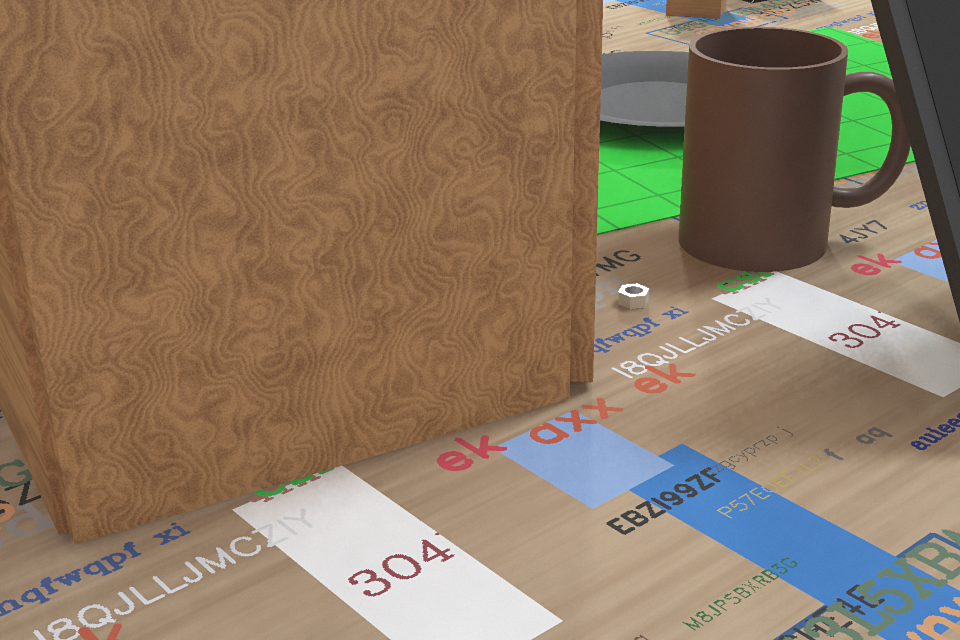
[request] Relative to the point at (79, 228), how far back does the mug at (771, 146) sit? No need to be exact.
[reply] about 8 inches
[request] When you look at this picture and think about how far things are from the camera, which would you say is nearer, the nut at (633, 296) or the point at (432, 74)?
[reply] the point at (432, 74)
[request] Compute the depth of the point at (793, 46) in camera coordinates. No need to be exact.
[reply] about 27 inches
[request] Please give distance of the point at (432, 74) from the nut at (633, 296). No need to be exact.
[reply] about 8 inches
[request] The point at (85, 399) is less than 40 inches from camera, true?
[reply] yep
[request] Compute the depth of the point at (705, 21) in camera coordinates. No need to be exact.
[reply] about 43 inches
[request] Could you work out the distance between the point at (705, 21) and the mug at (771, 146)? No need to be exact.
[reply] about 19 inches
